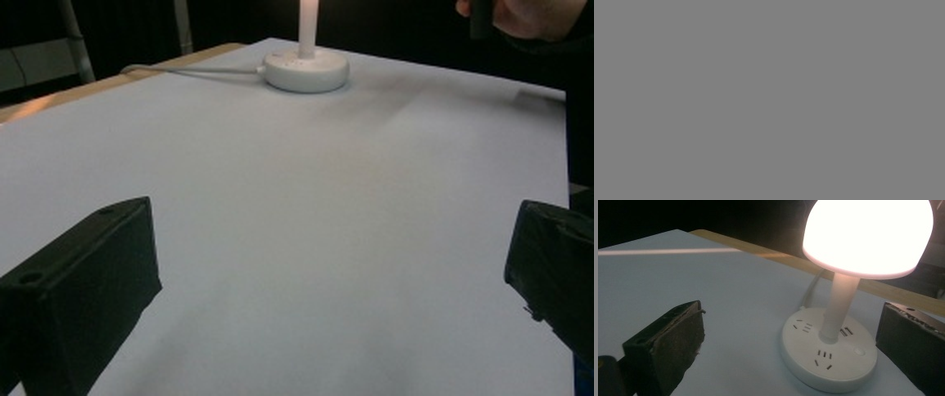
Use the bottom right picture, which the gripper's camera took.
Q: How far into the scene is the bright shade at x=869, y=234, counting from the camera?
(A) 0.042 m
(B) 0.070 m
(C) 0.115 m
(D) 0.189 m
A: C
Q: How far into the scene is the surface at x=633, y=270, counting from the camera?
(A) 0.396 m
(B) 0.617 m
A: A
Q: How far into the scene is the surface at x=801, y=269, counting from the camera?
(A) 0.448 m
(B) 0.292 m
A: A
Q: How far into the scene is the surface at x=613, y=254, counting from the camera?
(A) 0.646 m
(B) 0.321 m
(C) 0.456 m
A: C
